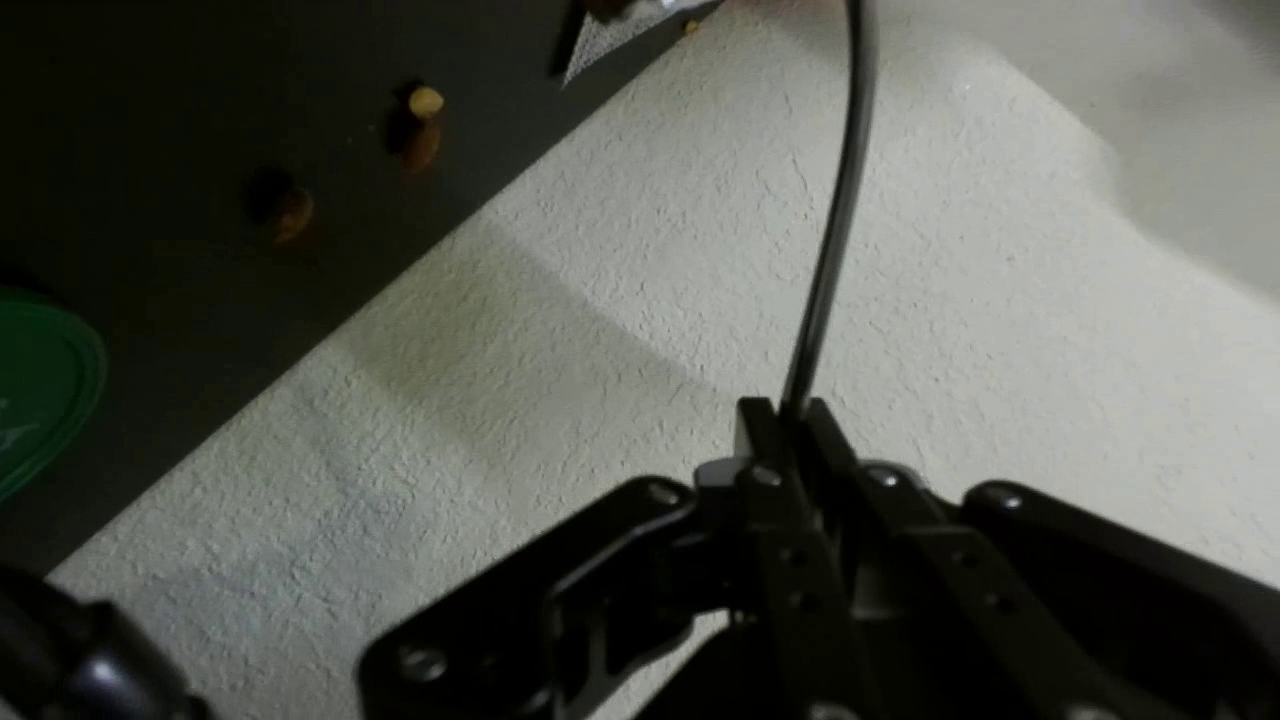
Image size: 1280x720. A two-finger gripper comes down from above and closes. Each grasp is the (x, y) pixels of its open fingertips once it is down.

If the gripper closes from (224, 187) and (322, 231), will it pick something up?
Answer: Yes

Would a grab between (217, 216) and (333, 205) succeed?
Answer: Yes

